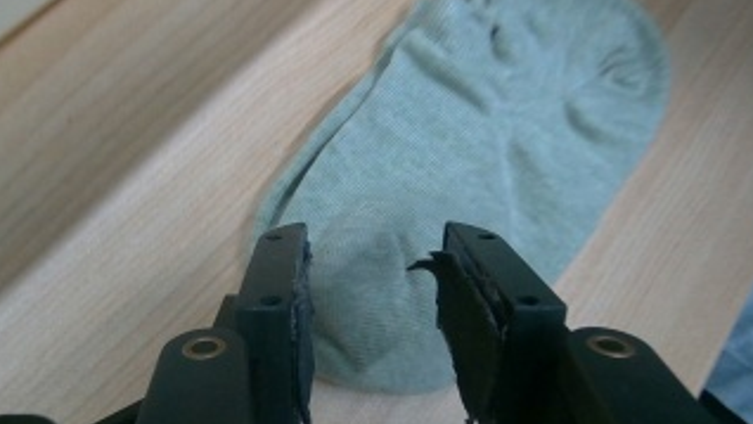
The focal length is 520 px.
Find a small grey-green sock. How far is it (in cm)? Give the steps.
Position in the image: (491, 131)
Opposite edges: (353, 89), (567, 261)
Size in the image = √((567 - 353)² + (261 - 89)²) = 275 px
Real size ≈ 8.4 cm
Depth = focal length × real size / size in the image = 520 × 8.4 / 275 = 15.9 cm
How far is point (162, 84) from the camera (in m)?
0.13
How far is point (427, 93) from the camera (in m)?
0.15
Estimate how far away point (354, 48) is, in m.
0.15
